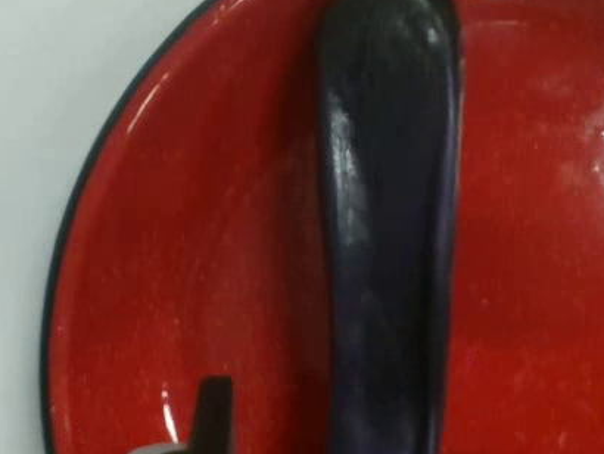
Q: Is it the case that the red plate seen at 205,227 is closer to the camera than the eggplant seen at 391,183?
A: no
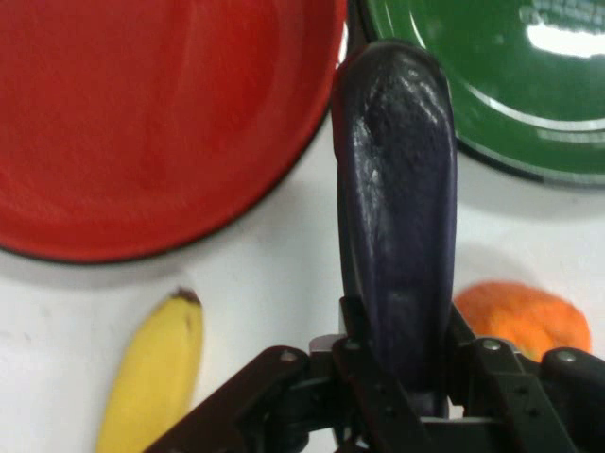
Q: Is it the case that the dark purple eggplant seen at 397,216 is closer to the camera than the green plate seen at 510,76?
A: yes
